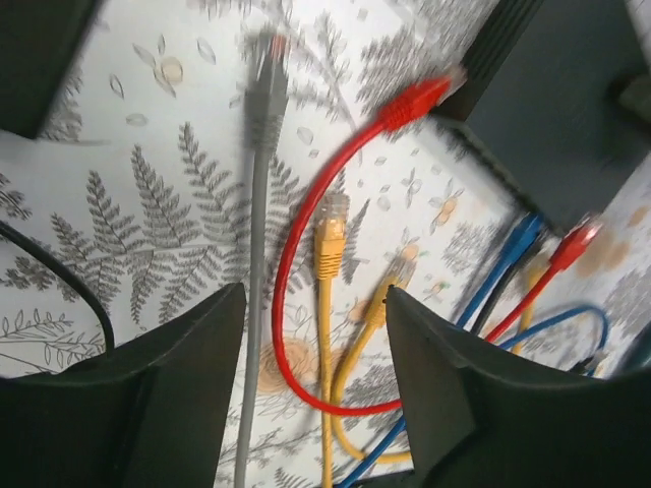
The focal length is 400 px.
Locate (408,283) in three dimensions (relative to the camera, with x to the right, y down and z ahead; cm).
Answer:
(5.6, 2.2, 24.5)

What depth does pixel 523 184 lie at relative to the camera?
8.48 inches

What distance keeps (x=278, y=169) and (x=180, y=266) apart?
6.0cm

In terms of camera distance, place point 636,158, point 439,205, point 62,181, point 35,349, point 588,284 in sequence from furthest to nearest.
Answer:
point 588,284 → point 636,158 → point 439,205 → point 35,349 → point 62,181

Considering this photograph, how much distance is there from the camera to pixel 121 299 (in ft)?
0.549

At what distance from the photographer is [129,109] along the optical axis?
0.139 meters

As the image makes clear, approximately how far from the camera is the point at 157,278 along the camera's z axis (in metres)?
0.171

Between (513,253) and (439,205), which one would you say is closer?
(439,205)

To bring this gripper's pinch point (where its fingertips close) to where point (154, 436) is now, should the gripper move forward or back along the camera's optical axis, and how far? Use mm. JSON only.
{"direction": "back", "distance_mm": 80}

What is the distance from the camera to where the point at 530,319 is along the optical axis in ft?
1.108

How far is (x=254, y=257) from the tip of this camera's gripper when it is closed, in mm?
45

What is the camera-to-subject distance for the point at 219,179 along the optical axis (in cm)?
16.4

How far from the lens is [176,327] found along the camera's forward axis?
0.099 meters

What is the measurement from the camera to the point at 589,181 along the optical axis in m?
0.242

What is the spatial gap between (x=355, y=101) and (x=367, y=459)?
0.858 ft

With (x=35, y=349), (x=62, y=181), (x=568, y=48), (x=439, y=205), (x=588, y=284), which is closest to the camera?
(x=62, y=181)

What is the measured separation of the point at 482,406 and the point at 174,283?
0.473 feet

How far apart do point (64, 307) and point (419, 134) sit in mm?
178

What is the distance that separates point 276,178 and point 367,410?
17.9cm

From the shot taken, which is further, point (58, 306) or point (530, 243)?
point (530, 243)

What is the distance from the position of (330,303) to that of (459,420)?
149 millimetres

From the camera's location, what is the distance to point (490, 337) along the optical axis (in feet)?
0.964

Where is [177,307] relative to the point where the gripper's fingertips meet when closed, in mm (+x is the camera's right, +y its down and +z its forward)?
(-62, 9, 32)

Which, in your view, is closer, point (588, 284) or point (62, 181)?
point (62, 181)

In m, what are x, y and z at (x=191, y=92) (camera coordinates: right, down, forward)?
(-0.046, -0.057, 0.146)

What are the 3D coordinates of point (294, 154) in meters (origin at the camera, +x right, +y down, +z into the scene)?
(-0.010, -0.041, 0.175)

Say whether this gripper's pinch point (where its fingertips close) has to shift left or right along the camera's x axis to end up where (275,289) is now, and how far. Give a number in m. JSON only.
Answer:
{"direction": "left", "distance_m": 0.020}
